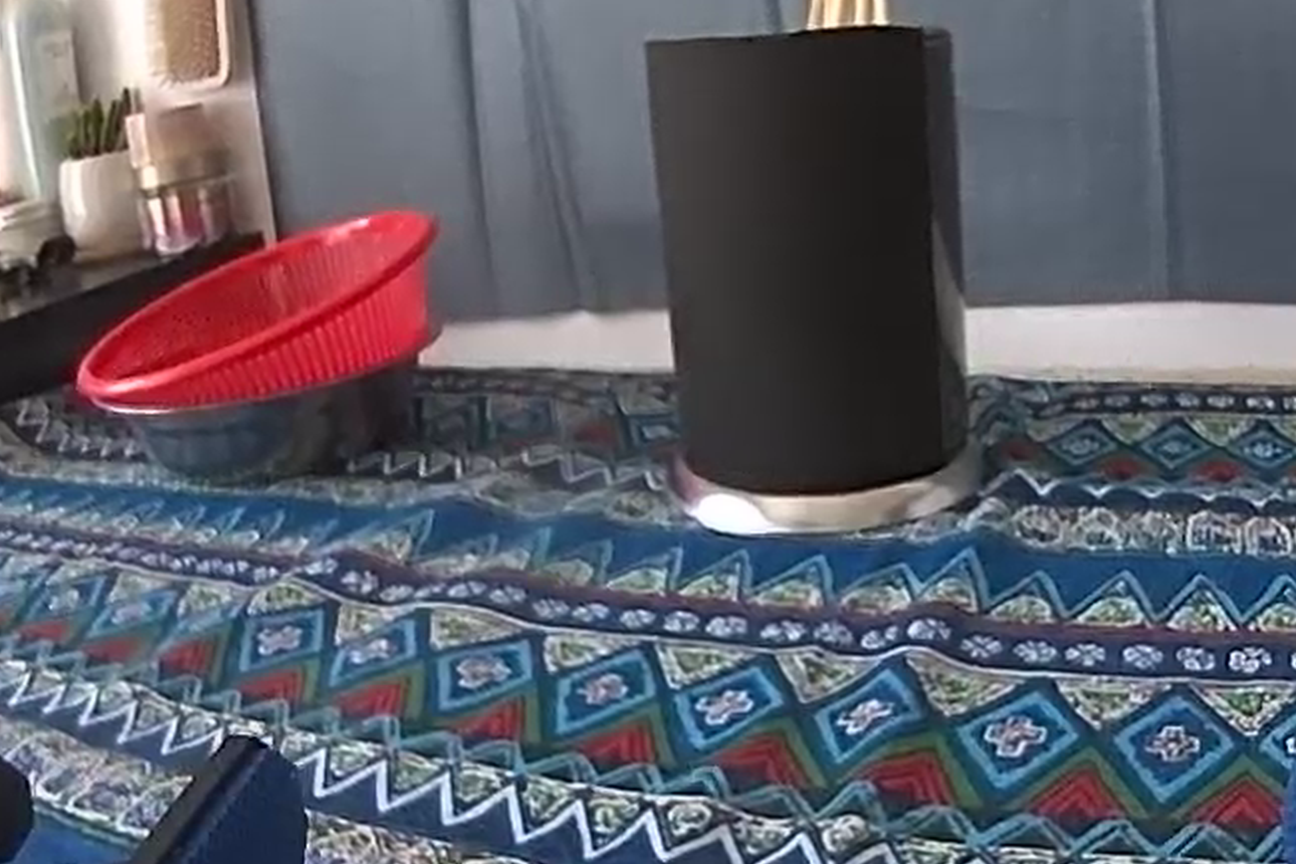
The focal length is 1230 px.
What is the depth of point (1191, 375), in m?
0.556
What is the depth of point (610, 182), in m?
0.720
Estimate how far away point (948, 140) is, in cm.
40.6
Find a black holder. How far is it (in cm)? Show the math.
Pixel: (809, 150)
Endpoints: (667, 290), (963, 271)
Apparent size = √((963 - 667)² + (290 - 271)²) = 297 px
Physical size ≈ 10.1 cm
Distance = focal length · physical size / apparent size = 1230 · 10.1 / 297 = 41.8 cm
